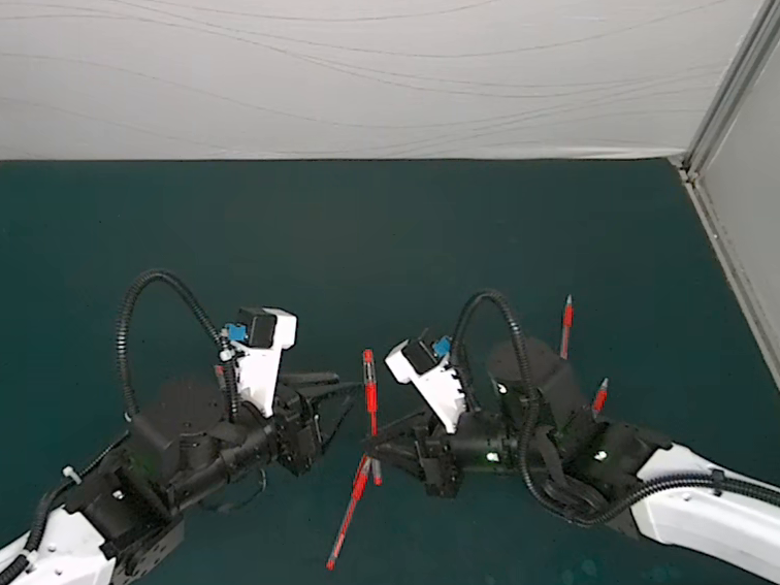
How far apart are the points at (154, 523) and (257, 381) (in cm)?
14.5
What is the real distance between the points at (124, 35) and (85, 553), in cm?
74.2
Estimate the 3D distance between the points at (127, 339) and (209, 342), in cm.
11.3
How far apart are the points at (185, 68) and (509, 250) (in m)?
0.558
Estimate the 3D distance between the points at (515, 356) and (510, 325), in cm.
2.7
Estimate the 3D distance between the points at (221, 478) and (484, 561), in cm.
37.0
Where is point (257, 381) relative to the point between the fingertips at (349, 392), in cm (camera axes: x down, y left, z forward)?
-2.6, 8.6, -7.5
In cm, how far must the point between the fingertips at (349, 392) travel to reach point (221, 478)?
16.1
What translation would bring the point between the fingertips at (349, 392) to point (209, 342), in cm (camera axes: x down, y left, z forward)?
-6.3, 12.7, -8.7
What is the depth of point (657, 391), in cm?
98.1
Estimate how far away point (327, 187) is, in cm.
119.6
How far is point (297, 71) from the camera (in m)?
1.133
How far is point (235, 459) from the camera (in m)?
0.655
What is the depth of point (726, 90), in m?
1.154
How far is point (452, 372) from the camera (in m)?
0.715
